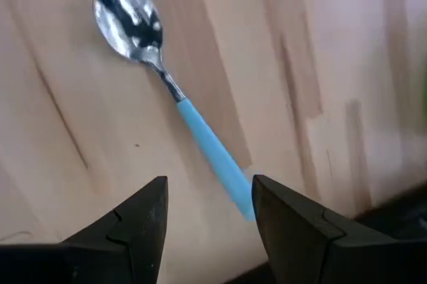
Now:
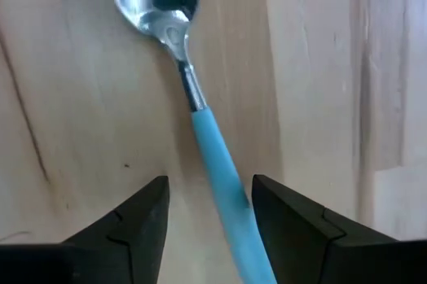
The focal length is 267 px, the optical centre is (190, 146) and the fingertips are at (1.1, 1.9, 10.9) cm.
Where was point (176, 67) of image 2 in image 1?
[159, 76]
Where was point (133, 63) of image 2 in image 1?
[130, 80]
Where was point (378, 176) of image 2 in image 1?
[308, 121]
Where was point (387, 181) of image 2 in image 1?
[315, 124]
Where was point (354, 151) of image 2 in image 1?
[288, 108]
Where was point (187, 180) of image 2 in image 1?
[181, 148]
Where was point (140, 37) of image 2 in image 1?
[132, 63]
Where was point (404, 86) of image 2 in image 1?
[313, 59]
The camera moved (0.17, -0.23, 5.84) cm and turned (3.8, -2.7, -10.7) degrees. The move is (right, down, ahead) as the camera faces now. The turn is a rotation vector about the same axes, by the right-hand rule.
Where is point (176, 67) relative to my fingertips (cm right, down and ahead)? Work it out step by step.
Match in image 1: (159, 76)
Lens distortion: small
With the camera's turn undone = (159, 76) rotated by (-3.8, 2.7, 10.7) degrees = (184, 91)
Shift in y = 91 - 67 = 24 px
Pixels from centre = 91 - 146 = -55 px
Depth = (focal length * move down - pixels from centre * move ahead) / shift = (267 * (-0.23) - (-55) * 5.84) / 24 = (-61.41 - (-321.2)) / 24 = 259.79 / 24 = 10.8 cm
Right of the camera = (x - centre x) * depth / focal length = (176 - 190) * 10.8 / 267 = -0.6 cm
Down from the camera = (y - centre y) * depth / focal length = (67 - 146) * 10.8 / 267 = -3.2 cm
From the fingertips = (right, down, depth) - fingertips = (-0.6, -3.2, 10.8) - (1.1, 1.9, 10.9) = (-1.7, -5.1, -0.1) cm
Between the fingers? no
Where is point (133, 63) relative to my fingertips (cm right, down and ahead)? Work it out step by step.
Match in image 1: (130, 80)
Lens distortion: small
With the camera's turn undone = (130, 80) rotated by (-3.8, 2.7, 10.7) degrees = (155, 90)
Shift in y = 90 - 63 = 27 px
Pixels from centre = 90 - 146 = -56 px
Depth = (focal length * move down - pixels from centre * move ahead) / shift = (267 * (-0.23) - (-56) * 5.84) / 27 = (-61.41 - (-327.04)) / 27 = 265.63 / 27 = 9.8 cm
Right of the camera = (x - centre x) * depth / focal length = (133 - 190) * 9.8 / 267 = -2.1 cm
Down from the camera = (y - centre y) * depth / focal length = (63 - 146) * 9.8 / 267 = -3.0 cm
From the fingertips = (right, down, depth) - fingertips = (-2.1, -3.0, 9.8) - (1.1, 1.9, 10.9) = (-3.2, -4.9, -1.1) cm
Between the fingers? no
